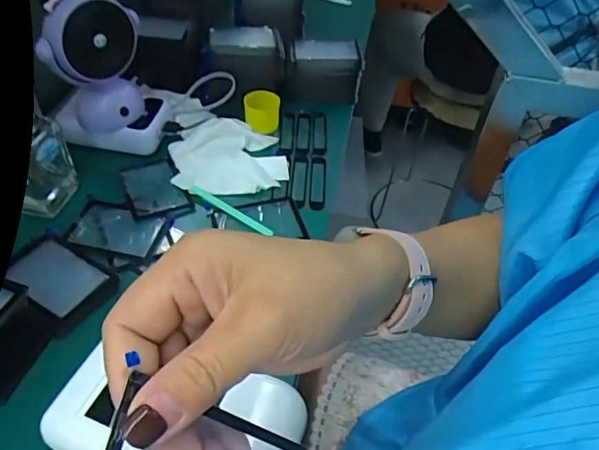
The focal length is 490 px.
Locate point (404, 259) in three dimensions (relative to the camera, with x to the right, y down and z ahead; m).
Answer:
(0.051, 0.017, 0.239)

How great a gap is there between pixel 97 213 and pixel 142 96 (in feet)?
0.465

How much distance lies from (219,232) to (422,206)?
1.509m

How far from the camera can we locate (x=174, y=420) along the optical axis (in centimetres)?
16.1

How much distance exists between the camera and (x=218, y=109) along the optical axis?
57.1 cm

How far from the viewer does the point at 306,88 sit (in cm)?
58.8

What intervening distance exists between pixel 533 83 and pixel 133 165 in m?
0.375

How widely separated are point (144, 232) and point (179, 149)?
0.112 metres

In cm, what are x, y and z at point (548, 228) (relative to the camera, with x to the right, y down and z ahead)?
(12.8, 0.2, 25.5)

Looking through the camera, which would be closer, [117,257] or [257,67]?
[117,257]

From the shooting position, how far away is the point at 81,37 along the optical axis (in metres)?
0.428

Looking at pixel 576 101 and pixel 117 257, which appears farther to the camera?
pixel 117 257

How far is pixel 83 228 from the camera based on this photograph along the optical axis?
446 mm

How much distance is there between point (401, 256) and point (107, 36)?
35.5 cm

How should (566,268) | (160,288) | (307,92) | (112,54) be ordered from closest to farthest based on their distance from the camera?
(160,288)
(566,268)
(112,54)
(307,92)

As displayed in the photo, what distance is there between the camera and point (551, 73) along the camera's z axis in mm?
332

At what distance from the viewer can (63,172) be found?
46.4 cm

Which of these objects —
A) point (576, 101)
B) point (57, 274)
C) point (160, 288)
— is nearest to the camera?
point (160, 288)

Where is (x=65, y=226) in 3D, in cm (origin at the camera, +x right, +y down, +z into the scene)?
(-21.3, 0.1, 44.9)

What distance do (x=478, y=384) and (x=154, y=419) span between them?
15.2 centimetres

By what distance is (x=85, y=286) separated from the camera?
39.1 centimetres

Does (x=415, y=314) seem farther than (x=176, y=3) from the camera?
No

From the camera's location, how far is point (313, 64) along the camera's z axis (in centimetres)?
58.0
